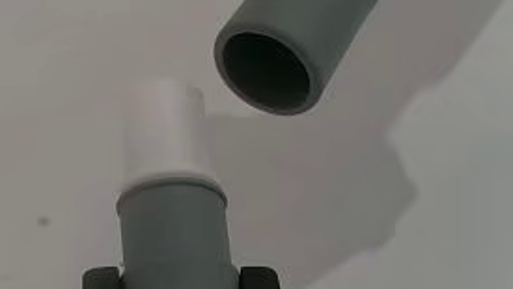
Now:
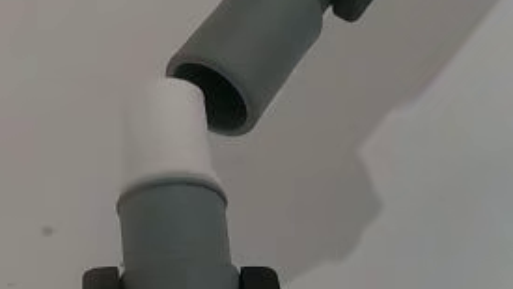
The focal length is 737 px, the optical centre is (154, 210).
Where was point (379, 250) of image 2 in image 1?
[406, 241]
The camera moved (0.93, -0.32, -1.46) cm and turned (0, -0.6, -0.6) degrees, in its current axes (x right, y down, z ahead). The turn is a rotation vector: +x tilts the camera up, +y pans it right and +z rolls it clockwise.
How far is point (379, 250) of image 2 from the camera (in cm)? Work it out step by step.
Same point in image 1: (406, 241)
Lens distortion: small
Without the rotation = (406, 241) rotated by (0, 0.6, 0.6) degrees = (414, 244)
Shift in x = 414 - 379 = 35 px
Pixels from centre = 414 - 154 = 260 px
Depth = (focal length × move right - pixels from centre × move ahead) / shift = (737 × 0.93 - 260 × (-1.46)) / 35 = (685.41 - (-379.6)) / 35 = 1065.01 / 35 = 30.4 cm
